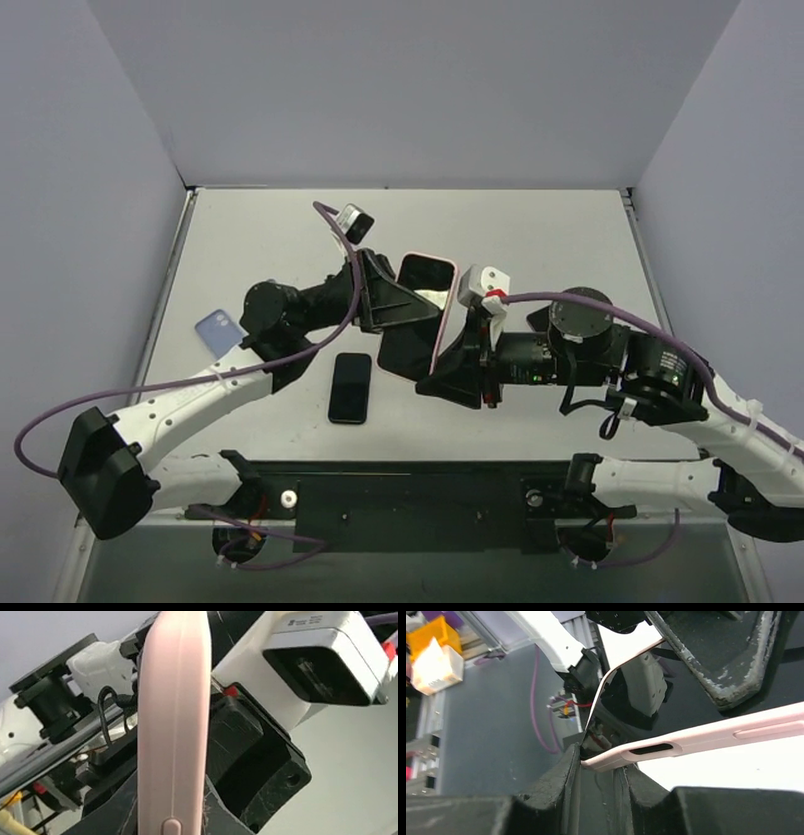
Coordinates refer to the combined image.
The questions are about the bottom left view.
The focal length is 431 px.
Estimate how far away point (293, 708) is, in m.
0.210
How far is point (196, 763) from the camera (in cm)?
8.0
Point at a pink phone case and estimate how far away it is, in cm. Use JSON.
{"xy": [167, 790], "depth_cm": 8.1}
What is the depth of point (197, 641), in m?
0.078
